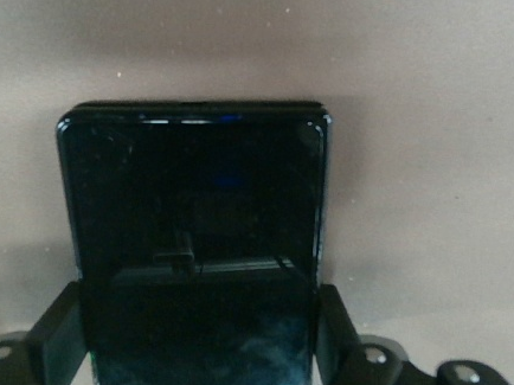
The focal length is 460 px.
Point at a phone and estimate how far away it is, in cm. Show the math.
Pixel: (194, 198)
Edges: (77, 259), (319, 259)
Size in the image = 319 − 77 = 242 px
Physical size ≈ 6.9 cm
Depth = focal length × physical size ÷ size in the image = 460 × 6.9 ÷ 242 = 13.1 cm
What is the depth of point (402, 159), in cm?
13.1
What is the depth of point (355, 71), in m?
0.122
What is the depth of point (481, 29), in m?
0.117
